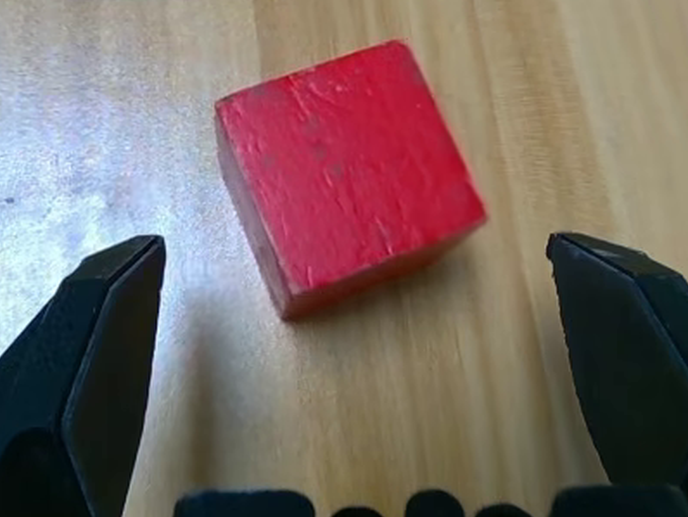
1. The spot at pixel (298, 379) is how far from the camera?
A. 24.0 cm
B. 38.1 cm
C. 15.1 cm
C
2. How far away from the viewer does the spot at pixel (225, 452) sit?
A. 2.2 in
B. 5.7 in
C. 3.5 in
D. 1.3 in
B
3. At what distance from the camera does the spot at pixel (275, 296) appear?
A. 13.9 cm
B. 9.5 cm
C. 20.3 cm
A
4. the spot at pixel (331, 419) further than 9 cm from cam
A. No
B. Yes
B
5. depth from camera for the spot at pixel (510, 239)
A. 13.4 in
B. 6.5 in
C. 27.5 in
B
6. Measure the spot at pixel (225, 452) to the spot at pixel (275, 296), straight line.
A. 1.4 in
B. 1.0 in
A
